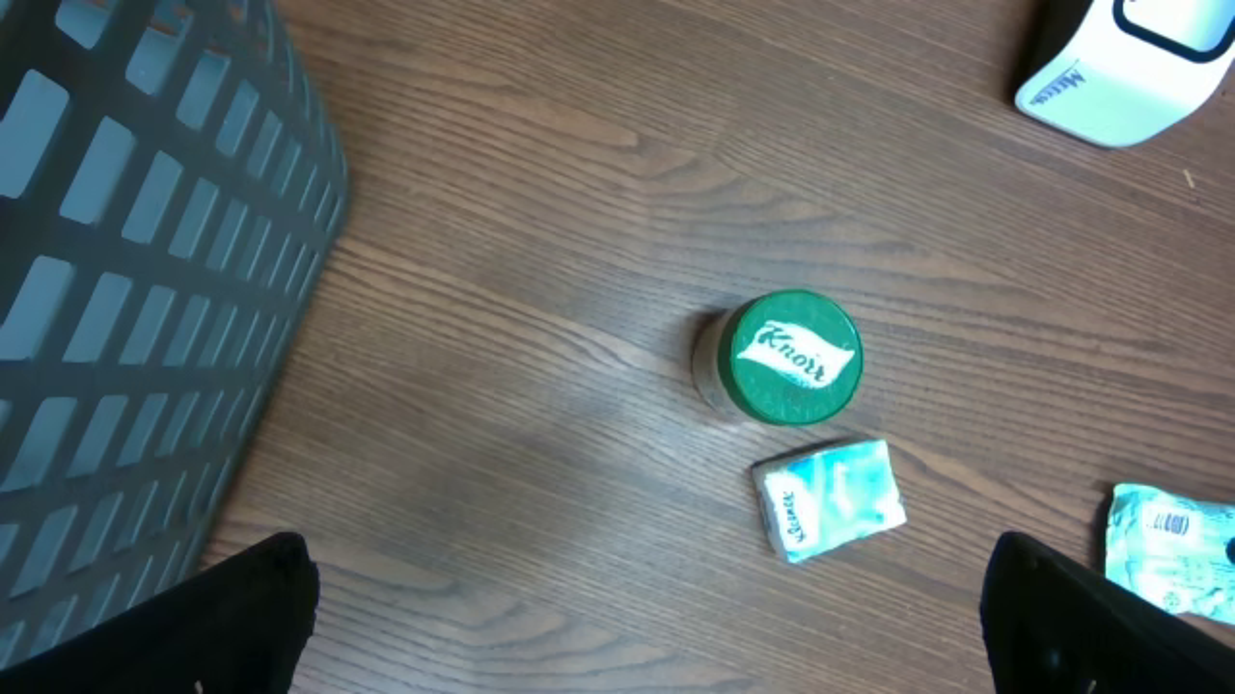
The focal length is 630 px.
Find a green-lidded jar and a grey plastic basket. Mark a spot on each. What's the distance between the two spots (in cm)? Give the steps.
Green-lidded jar: at (778, 365), depth ≈ 29.4 cm
Grey plastic basket: at (174, 166), depth ≈ 17.9 cm
Difference across the image ≈ 21.2 cm
Depth difference = 29.4 − 17.9 = 11.5 cm
Straight-line distance = √(difference across the image² + depth difference²) = √(21.2² + 11.5²) = 24.1 cm
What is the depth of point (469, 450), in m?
0.361
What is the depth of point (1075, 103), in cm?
38.4
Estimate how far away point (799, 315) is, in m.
0.296
